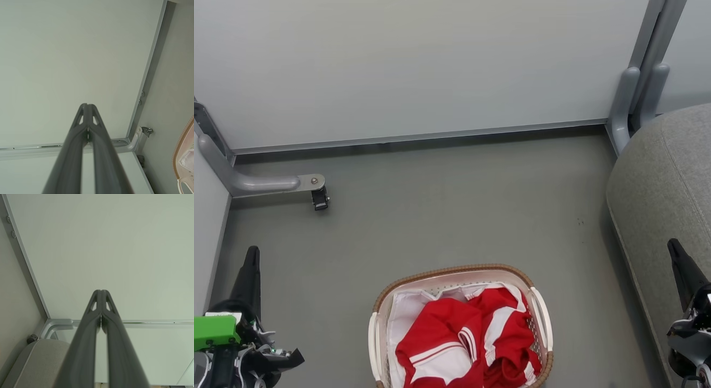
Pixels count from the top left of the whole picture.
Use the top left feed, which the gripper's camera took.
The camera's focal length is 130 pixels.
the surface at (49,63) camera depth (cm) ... 64.5
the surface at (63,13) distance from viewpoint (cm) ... 54.7
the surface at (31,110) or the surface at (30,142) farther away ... surface at (30,142)
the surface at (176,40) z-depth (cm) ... 63.6
